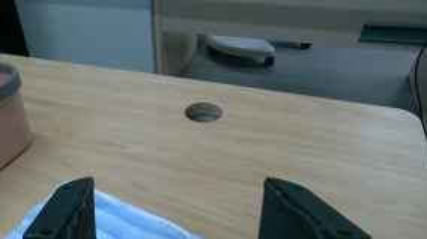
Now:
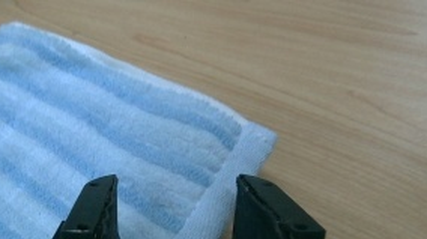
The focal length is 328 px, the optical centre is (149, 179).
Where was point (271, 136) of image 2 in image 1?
out of view
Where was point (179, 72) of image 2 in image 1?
[158, 205]
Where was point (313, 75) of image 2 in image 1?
[229, 204]
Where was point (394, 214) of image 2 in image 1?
out of view
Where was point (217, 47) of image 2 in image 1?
[178, 189]
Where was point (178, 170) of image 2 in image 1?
out of view
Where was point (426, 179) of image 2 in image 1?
out of view
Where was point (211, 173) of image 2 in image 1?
out of view
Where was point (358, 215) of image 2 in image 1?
out of view
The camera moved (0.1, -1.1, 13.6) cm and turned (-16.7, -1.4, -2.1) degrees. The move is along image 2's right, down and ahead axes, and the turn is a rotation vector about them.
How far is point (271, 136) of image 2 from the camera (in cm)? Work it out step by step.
Match in image 1: out of view, so can't triangulate
Depth by eye ~ 11.6 cm
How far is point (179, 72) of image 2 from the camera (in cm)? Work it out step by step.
Match in image 1: (158, 205)
Lens distortion: small
With the camera's turn undone = (158, 205) rotated by (16.7, 1.4, 2.1) degrees = (167, 109)
Disparity in y = 109 - 72 = 37 px
Pixels from centre = 109 - 179 = -70 px
Depth = (focal length * move down - pixels from centre * move ahead) / disparity = (328 * (-1.1) - (-70) * 13.6) / 37 = (-360.8 - (-952)) / 37 = 591.2 / 37 = 16.0 cm
